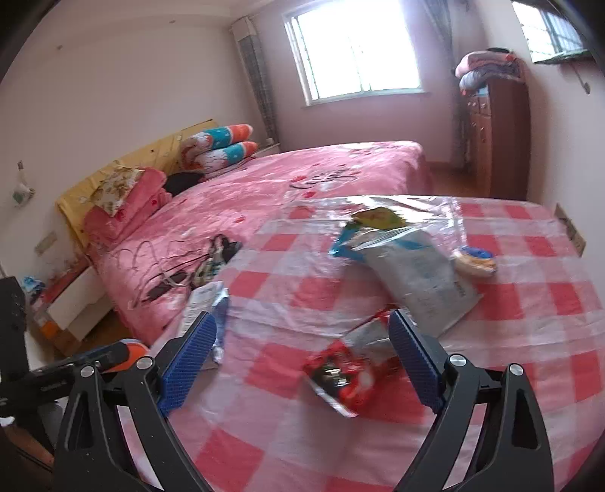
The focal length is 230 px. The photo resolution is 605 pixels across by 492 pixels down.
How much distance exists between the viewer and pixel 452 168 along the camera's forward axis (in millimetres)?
2011

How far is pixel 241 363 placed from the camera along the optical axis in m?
0.220

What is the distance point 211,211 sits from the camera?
1.038 m

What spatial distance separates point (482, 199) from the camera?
0.363 m

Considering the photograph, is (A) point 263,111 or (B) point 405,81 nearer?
(B) point 405,81

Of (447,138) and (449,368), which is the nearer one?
(449,368)

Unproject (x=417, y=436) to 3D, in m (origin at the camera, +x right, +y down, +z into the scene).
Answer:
(0.085, 0.140, 0.119)

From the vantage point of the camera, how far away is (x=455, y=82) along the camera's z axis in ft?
4.818

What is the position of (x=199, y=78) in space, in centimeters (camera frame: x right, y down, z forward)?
(-123.7, -202.4, 196.5)

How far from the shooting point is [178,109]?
1872mm

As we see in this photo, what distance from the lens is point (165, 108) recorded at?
174.7cm

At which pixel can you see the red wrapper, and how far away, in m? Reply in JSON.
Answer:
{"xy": [344, 371], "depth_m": 0.166}

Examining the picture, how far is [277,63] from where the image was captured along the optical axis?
2.226m

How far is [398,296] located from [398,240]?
0.070 meters

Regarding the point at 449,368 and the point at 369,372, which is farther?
the point at 369,372

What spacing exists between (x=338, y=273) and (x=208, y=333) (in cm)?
22.2

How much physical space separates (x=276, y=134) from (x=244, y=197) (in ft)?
7.135

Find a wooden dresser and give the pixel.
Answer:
(495,132)

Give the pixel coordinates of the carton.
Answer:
(208, 307)

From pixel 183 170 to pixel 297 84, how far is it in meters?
1.692
